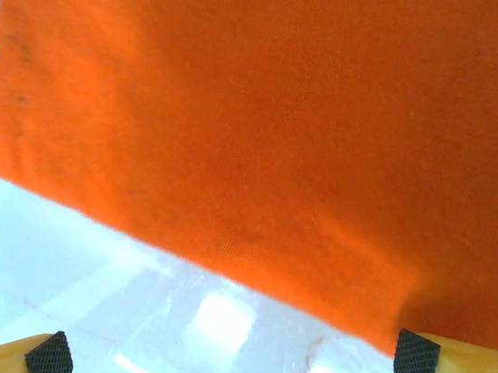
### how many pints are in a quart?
there are 2 pints in a quart.

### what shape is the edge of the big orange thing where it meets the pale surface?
it's a mostly straight edge running diagonally down to the right.

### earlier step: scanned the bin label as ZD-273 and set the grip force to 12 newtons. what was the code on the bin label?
ZD-273

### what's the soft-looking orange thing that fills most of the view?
looks like a piece of fabric

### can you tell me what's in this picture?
a close-up of an orange, cloth-like item on a shiny pale surface, with the dark-tipped gripper fingers showing at the bottom corners.

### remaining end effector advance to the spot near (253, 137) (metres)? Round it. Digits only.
0.04

